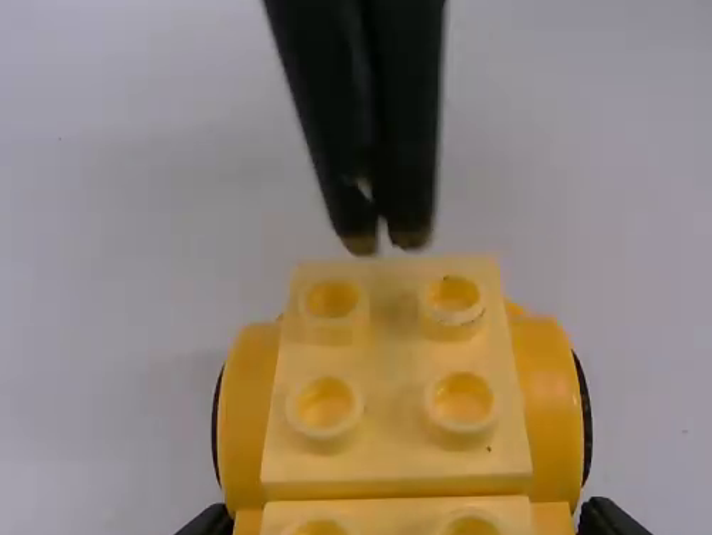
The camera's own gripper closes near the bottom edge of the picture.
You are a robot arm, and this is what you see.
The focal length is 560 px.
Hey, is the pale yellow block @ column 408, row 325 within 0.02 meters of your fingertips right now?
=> No
